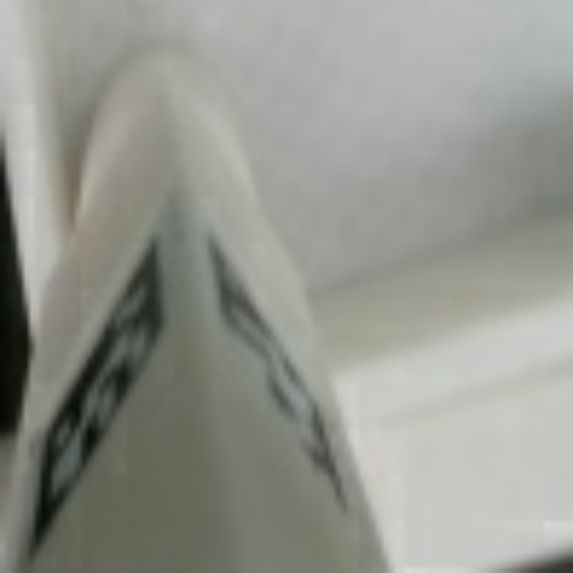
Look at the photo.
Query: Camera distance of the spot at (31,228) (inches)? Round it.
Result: Close to 6 in.
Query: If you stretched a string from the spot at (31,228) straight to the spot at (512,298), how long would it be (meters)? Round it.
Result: Estimated: 0.09 m.
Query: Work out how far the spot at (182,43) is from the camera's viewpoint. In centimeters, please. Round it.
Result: Close to 18 cm.
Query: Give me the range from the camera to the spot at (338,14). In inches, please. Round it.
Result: Depth: 7 in.
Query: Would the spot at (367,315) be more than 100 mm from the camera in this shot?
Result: Yes.
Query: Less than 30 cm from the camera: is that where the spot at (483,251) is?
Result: Yes.
